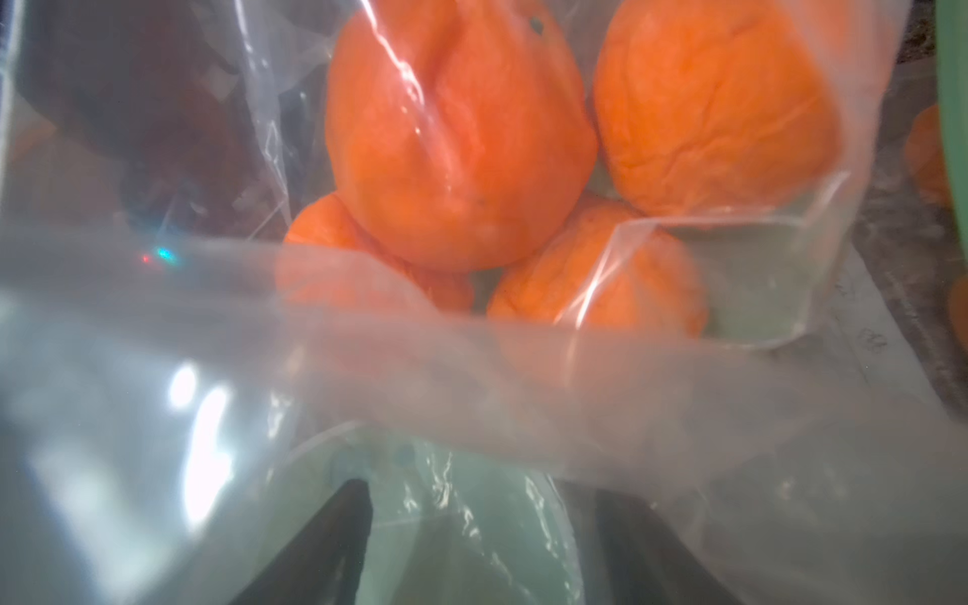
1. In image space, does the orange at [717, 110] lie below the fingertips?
No.
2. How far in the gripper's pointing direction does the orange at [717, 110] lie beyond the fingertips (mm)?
About 23 mm, forward only.
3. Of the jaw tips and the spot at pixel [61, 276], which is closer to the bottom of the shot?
The jaw tips are closer to the bottom edge than the spot at pixel [61, 276].
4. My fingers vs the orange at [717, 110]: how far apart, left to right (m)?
Approximately 0.052 m right.
